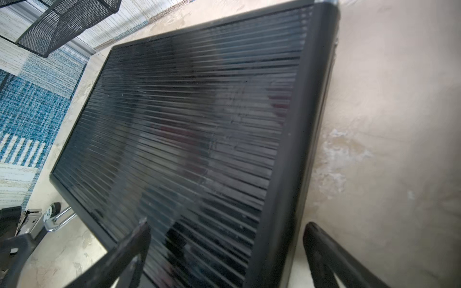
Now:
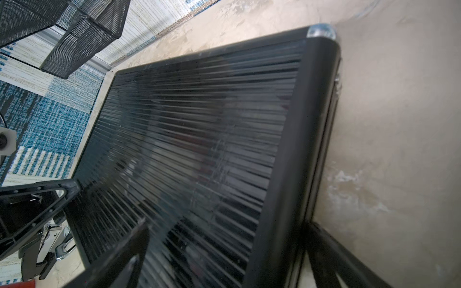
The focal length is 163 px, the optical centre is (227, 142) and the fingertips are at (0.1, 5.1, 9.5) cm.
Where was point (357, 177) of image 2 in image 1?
[347, 132]
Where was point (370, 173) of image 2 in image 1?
[357, 128]
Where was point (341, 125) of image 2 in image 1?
[334, 92]
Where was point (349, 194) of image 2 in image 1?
[341, 146]
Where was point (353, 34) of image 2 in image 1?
[343, 18]
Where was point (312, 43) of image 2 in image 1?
[318, 9]
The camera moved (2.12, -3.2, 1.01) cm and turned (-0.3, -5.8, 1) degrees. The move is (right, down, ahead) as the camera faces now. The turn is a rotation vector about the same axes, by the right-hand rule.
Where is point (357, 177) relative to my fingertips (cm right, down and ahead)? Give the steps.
Match in image 1: (347, 132)
Lens distortion: small
With the camera's turn undone = (347, 132) rotated by (0.3, 5.8, -1) degrees = (374, 128)
Disparity in y = 128 - 177 = -49 px
Pixels from centre = 128 - 142 = -14 px
Depth = (focal length × move down - pixels from centre × move ahead) / disparity = (163 × (-3.2) - (-14) × 1.01) / (-49) = (-521.6 - (-14.14)) / (-49) = -507.46 / (-49) = 10.4 cm
Right of the camera ≈ 8.4 cm
Down from the camera ≈ 2.1 cm
From the fingertips = (right, down, depth) - fingertips = (8.4, 2.1, 10.4) - (0.1, 5.1, 9.5) = (8.3, -3.0, 0.9) cm
Is that point where the fingertips would close? no
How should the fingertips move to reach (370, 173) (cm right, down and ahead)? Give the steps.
Match in image 1: (357, 128)
Lens distortion: small
With the camera's turn undone = (357, 128) rotated by (0.3, 5.8, -1) degrees = (386, 123)
Disparity in y = 123 - 173 = -50 px
Pixels from centre = 123 - 142 = -19 px
Depth = (focal length × move down - pixels from centre × move ahead) / disparity = (163 × (-3.2) - (-19) × 1.01) / (-50) = (-521.6 - (-19.19)) / (-50) = -502.41 / (-50) = 10.0 cm
Right of the camera = (x - centre x) × depth / focal length = (370 - 227) × 10.0 / 163 = 8.8 cm
Down from the camera = (y - centre y) × depth / focal length = (173 - 142) × 10.0 / 163 = 1.9 cm
From the fingertips = (right, down, depth) - fingertips = (8.8, 1.9, 10.0) - (0.1, 5.1, 9.5) = (8.7, -3.2, 0.5) cm
Is that point where the fingertips would close? no
